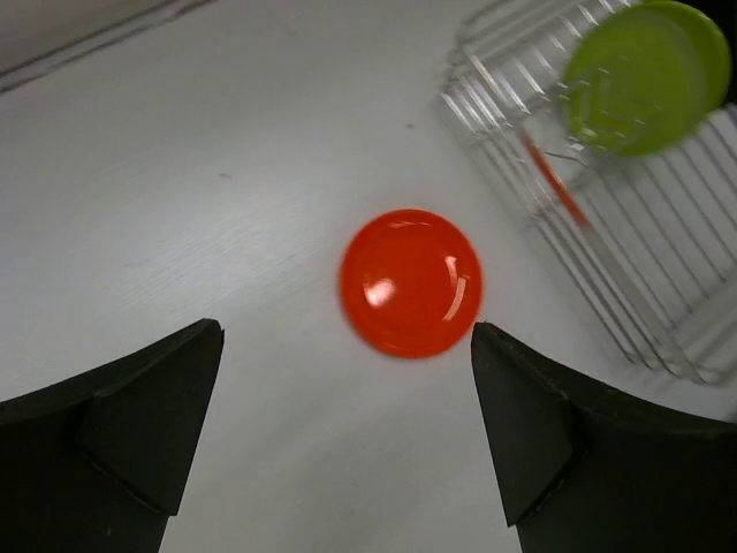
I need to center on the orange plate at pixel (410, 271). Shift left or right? Right.
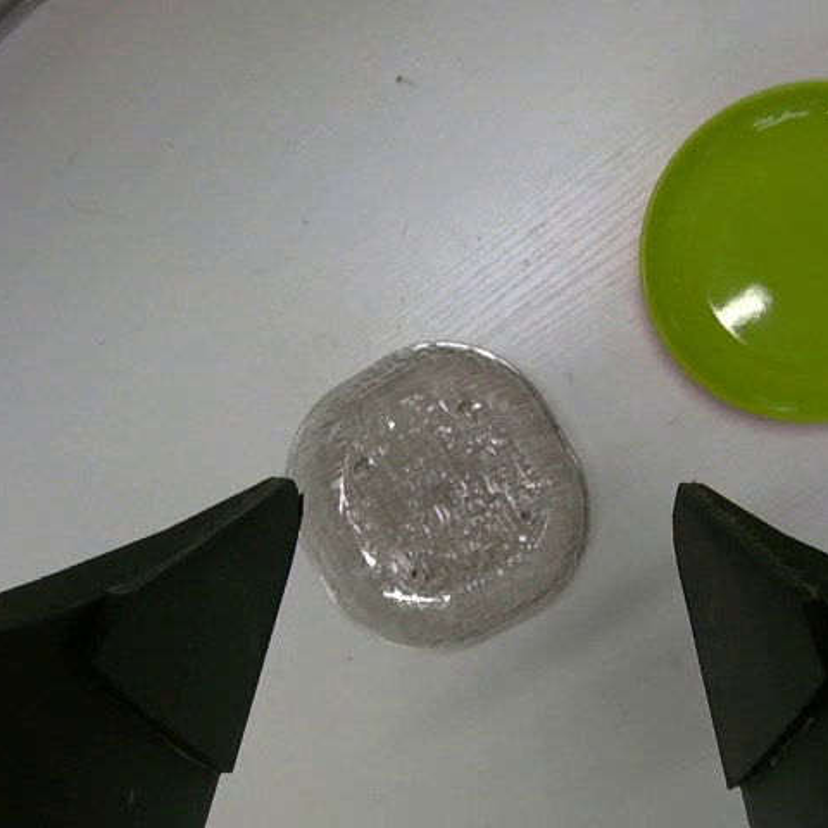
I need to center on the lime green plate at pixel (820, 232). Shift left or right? Right.
